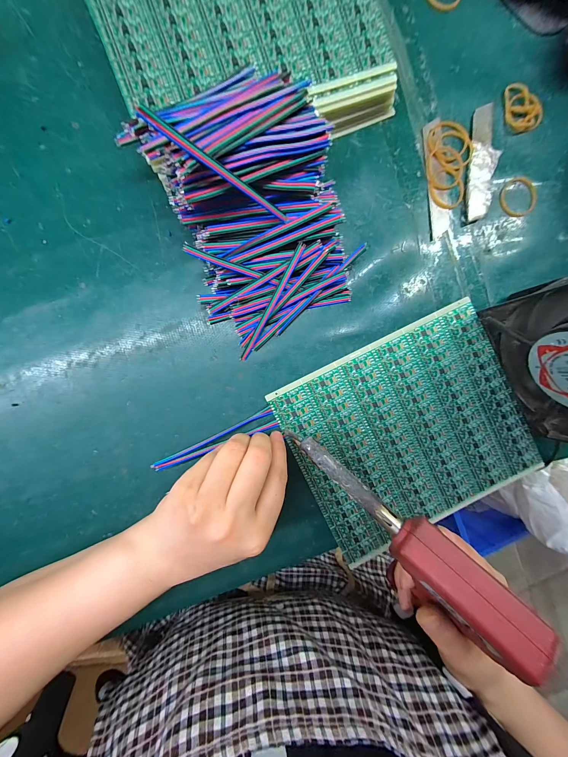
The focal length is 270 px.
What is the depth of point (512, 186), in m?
0.24
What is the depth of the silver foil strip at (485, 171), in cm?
23.3
